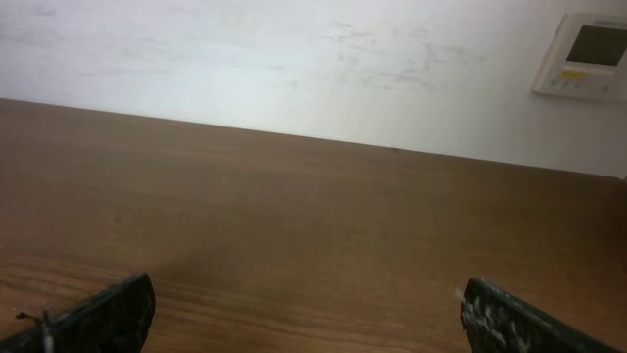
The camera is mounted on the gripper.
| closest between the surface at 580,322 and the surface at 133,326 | the surface at 133,326 |
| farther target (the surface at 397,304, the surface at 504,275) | the surface at 504,275 |
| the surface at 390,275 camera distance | 33.4 cm |
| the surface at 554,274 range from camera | 36.0 cm |
